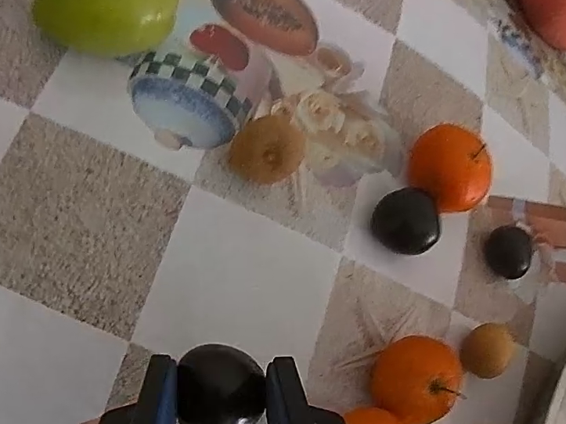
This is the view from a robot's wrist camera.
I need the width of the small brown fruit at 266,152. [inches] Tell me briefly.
Close to 1.1 inches.
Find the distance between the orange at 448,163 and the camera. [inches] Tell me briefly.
Close to 7.2 inches.
